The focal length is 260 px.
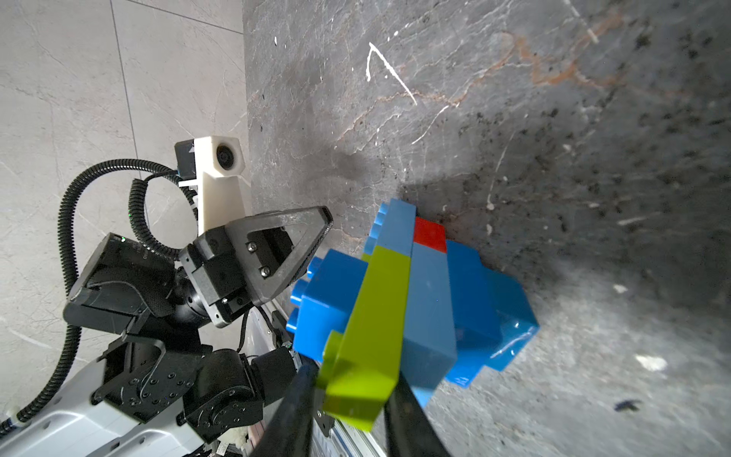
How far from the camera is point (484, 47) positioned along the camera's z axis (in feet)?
0.44

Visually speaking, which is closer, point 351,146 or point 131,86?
point 351,146

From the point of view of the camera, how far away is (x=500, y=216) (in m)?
0.14

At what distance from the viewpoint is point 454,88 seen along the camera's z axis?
149 millimetres

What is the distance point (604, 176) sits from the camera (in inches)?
4.08

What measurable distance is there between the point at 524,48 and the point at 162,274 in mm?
295

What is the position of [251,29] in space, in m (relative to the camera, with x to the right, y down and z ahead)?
(-0.159, -0.295, 0.405)

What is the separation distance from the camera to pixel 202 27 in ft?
1.53

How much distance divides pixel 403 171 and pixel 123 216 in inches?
20.53

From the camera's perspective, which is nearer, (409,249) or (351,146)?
(409,249)

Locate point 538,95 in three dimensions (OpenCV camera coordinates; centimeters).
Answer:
(8.6, -5.7, 11.8)

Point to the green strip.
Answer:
(376,316)

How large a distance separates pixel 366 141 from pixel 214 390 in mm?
307

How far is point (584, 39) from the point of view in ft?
0.34

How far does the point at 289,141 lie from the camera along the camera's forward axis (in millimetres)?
338

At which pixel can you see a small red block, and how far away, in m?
(429,235), 0.145 m

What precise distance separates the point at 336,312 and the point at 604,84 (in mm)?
133

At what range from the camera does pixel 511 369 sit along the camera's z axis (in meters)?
0.14

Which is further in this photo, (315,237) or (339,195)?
(339,195)
